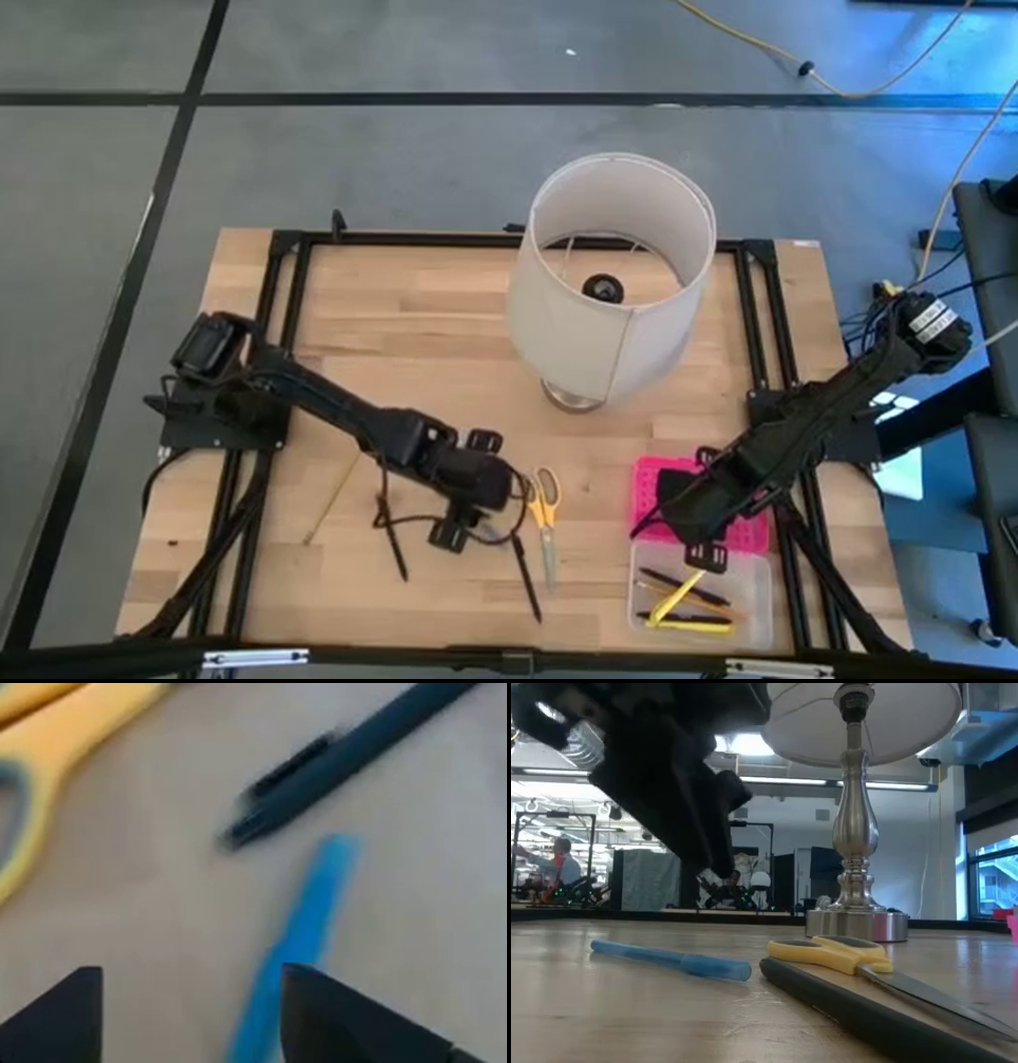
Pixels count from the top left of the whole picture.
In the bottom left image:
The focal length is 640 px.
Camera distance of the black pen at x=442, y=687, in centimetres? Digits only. 19.2
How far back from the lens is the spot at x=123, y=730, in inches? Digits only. 6.7
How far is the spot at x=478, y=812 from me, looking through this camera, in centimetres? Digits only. 19.1
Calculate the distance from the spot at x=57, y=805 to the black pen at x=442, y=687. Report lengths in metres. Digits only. 0.111
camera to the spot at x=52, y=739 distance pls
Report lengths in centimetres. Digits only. 16.1
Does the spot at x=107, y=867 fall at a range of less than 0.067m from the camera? No.
